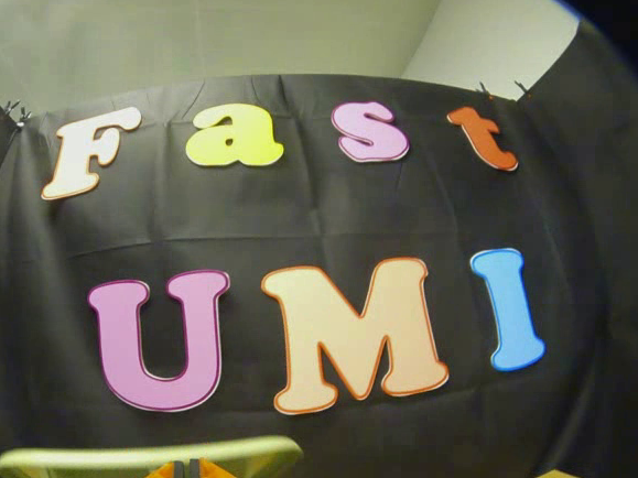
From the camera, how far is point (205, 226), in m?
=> Around 0.684 metres.
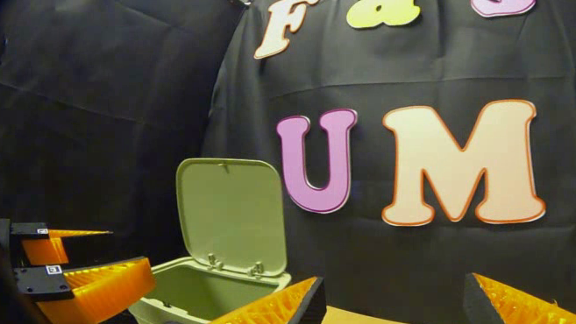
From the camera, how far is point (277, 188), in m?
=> Around 0.419 metres.
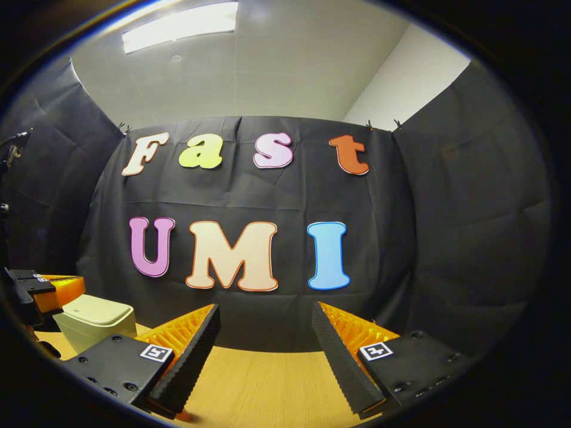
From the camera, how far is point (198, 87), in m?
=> Around 1.580 metres.
